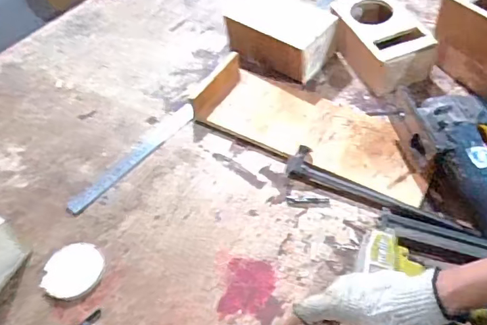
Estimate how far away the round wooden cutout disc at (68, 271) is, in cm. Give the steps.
Endpoints: (43, 269), (104, 269)
Physical size: about 8.6 cm
Apparent size = 104 - 43 = 61 px
Focal length: about 470 px
Depth = focal length * physical size / apparent size = 470 * 8.6 / 61 = 66.3 cm
